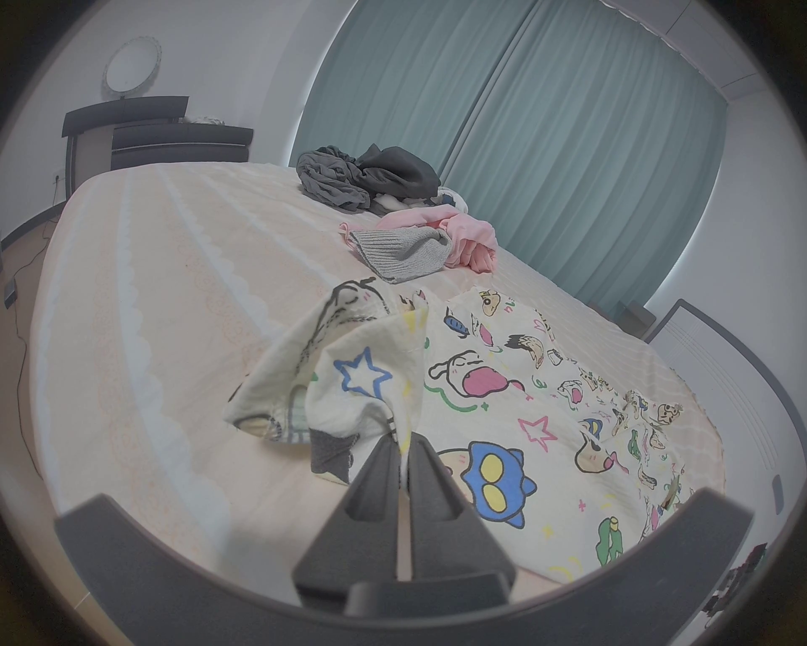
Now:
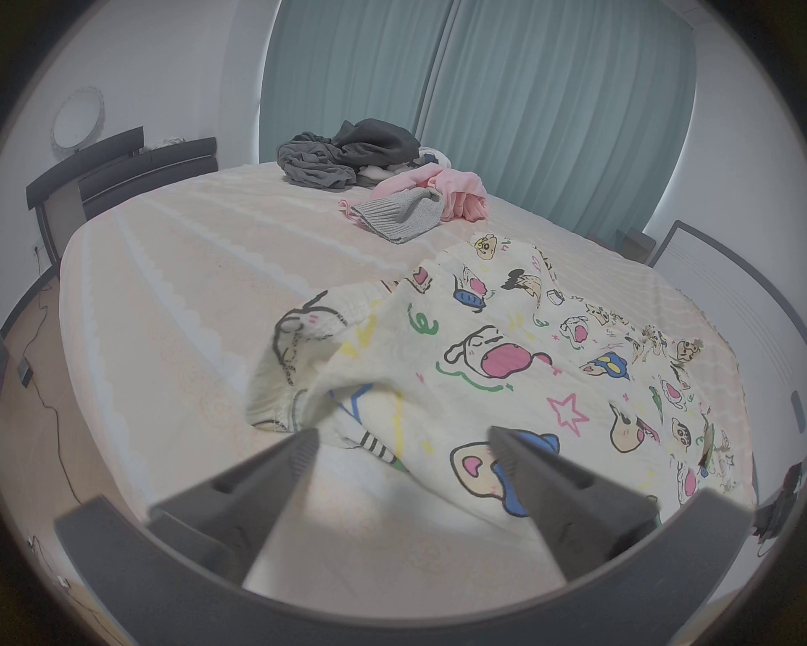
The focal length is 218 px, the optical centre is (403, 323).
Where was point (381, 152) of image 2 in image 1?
[400, 183]
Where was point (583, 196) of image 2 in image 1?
[591, 263]
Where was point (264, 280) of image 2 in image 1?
[223, 295]
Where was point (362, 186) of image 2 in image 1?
[374, 212]
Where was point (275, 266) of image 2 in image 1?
[242, 281]
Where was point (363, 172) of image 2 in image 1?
[378, 199]
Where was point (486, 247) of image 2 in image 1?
[486, 303]
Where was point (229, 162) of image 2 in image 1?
[260, 157]
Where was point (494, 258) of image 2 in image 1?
[495, 315]
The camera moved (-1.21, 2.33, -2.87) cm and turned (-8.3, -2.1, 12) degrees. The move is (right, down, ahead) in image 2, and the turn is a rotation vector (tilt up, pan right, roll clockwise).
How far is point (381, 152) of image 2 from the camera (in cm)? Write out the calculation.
Same point in image 1: (400, 183)
Lens distortion: too large to triangulate
Estimated depth: about 38.6 cm
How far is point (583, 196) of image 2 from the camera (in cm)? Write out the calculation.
Same point in image 1: (591, 263)
Lens distortion: too large to triangulate
Estimated depth: about 104.5 cm
